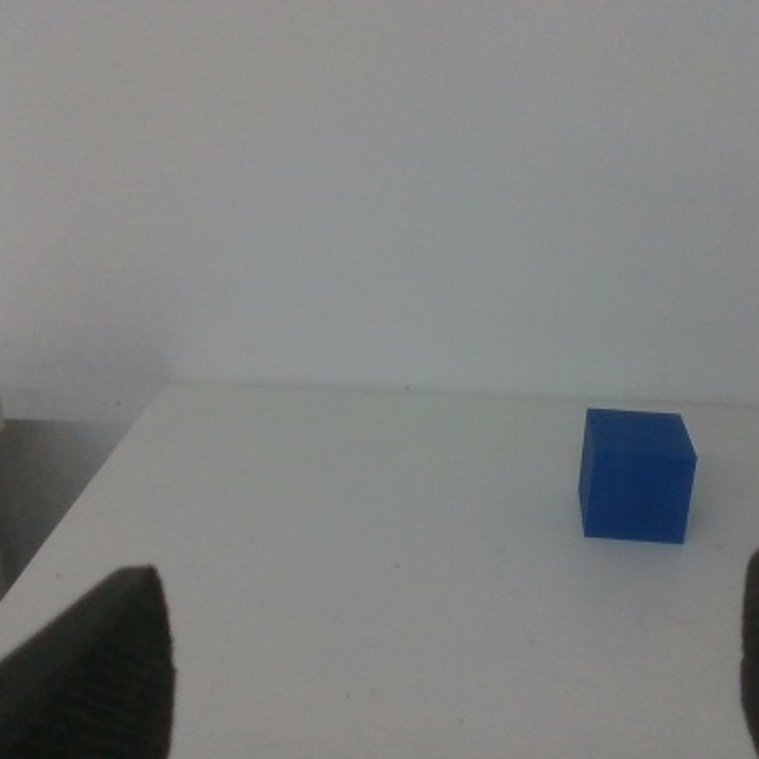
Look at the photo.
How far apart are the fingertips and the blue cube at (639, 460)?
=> 37.2 cm
